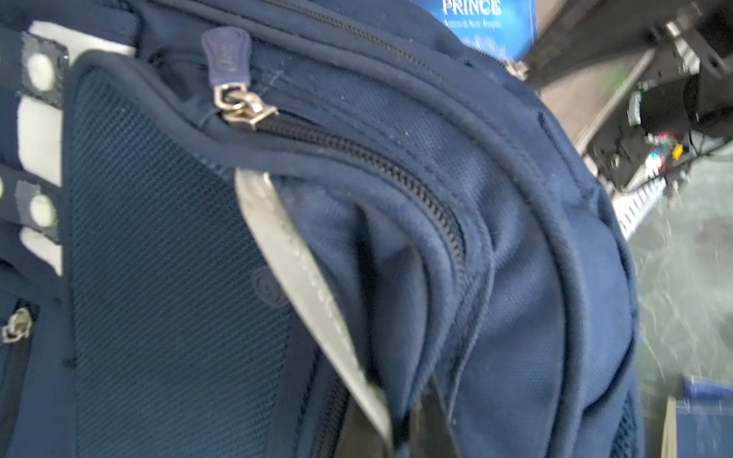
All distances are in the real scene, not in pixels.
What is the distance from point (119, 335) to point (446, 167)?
0.119 metres

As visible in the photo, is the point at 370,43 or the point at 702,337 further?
the point at 702,337

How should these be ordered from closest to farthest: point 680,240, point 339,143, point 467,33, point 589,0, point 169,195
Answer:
point 339,143
point 169,195
point 589,0
point 467,33
point 680,240

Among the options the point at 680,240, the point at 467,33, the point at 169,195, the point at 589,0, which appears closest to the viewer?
the point at 169,195

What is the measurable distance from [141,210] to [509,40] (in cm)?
35.6

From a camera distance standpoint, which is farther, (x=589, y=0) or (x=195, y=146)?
(x=589, y=0)

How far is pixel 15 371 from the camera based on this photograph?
0.188 m

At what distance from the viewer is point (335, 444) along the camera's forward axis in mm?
87

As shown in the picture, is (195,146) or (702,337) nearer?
(195,146)

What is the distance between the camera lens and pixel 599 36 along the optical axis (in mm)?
129

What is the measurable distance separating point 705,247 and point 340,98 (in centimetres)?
59.1

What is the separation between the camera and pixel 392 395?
0.074 meters

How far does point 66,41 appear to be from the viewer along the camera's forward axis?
0.107m

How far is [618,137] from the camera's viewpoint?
0.388m

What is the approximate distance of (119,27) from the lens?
104 millimetres

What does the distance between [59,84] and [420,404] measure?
138mm

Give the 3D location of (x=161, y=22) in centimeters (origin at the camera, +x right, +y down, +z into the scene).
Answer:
(-6.4, -6.1, 10.6)

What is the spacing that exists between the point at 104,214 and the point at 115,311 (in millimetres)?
31

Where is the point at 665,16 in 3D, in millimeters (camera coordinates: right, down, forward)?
(113, -75, 113)

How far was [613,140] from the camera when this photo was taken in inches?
15.23

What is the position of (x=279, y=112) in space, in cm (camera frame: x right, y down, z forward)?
(-2.2, -2.8, 8.6)

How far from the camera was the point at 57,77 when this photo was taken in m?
0.110
